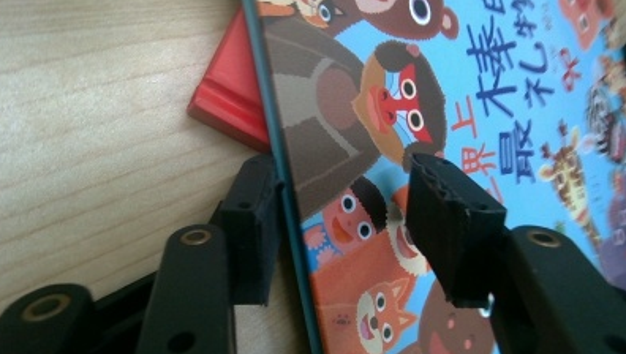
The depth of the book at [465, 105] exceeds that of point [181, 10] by 2.3 cm.
